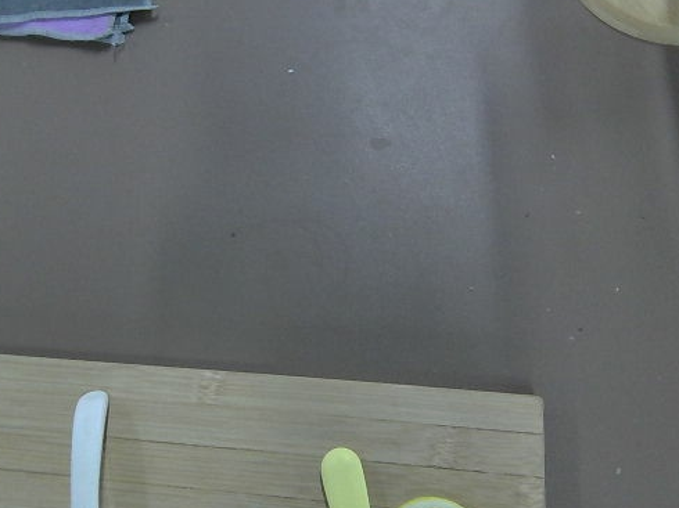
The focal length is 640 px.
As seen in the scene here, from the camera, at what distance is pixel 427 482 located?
34.5cm

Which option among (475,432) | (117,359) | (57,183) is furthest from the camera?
(57,183)

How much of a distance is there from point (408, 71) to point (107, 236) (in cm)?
22.7

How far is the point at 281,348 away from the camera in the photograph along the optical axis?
15.11 inches

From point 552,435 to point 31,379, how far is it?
0.984 feet

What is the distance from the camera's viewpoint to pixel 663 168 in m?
0.411

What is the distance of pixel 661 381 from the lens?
0.374 metres

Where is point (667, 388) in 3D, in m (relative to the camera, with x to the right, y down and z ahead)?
(0.186, 0.077, 0.373)

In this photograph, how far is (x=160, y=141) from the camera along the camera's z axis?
42.5 cm

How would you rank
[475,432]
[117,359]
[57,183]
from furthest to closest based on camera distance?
[57,183] → [117,359] → [475,432]

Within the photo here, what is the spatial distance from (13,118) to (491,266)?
1.099 ft

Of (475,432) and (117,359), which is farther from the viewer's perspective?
(117,359)

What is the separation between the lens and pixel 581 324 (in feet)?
1.261

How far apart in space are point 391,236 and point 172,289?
5.54 inches

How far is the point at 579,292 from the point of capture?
0.390 metres

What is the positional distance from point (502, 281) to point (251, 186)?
16.9 cm

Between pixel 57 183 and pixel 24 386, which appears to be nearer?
pixel 24 386

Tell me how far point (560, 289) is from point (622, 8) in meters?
0.197

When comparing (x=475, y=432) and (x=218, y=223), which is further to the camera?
(x=218, y=223)

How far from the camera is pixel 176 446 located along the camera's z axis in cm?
35.3

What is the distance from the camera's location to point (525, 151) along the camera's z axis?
0.416m

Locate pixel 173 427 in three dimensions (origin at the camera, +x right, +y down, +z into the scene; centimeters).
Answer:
(-9.3, 9.7, 35.6)

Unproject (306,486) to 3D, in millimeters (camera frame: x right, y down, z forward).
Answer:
(-18, 126, 346)
